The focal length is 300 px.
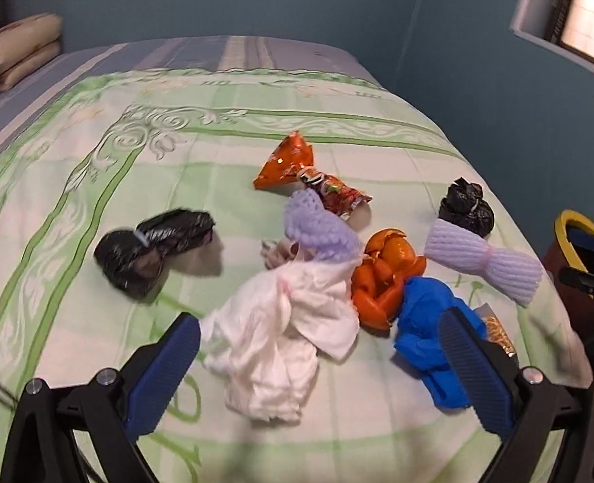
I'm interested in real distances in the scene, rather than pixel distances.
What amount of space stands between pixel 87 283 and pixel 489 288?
40.4cm

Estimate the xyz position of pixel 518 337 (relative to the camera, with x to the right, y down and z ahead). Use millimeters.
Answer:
(218, 100, 225)

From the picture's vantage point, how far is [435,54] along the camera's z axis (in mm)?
1098

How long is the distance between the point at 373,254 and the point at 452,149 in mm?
333

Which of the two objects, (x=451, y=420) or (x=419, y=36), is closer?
(x=451, y=420)

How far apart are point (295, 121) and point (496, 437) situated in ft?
1.660

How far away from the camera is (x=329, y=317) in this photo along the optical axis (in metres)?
0.213

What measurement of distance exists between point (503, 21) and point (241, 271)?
1187 millimetres

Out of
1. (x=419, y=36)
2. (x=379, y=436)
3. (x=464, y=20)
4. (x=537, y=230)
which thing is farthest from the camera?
(x=419, y=36)

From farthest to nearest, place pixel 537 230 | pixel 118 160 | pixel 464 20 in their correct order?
pixel 464 20 > pixel 537 230 > pixel 118 160

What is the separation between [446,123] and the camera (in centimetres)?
109.4

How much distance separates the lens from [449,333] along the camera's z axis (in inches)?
3.95

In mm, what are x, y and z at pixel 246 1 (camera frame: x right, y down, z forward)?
(-286, -1215, 1134)

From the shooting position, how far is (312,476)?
0.147 m

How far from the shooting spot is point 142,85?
21.29 inches

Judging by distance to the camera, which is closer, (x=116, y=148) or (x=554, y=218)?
(x=116, y=148)

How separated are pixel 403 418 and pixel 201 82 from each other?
681 millimetres

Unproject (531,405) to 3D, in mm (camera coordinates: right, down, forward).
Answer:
(59, 43, 49)

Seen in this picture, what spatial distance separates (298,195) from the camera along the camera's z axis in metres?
0.285

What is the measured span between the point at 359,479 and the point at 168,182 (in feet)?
1.164

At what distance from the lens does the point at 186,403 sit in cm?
17.5

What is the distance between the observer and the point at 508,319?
0.240 m

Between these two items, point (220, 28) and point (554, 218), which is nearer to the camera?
point (554, 218)
